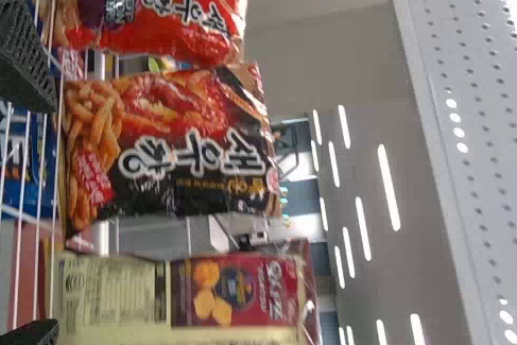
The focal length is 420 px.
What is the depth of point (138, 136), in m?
0.374
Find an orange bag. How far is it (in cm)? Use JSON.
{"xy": [182, 10], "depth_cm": 41.4}
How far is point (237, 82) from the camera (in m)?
0.411
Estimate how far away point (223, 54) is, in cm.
43.2
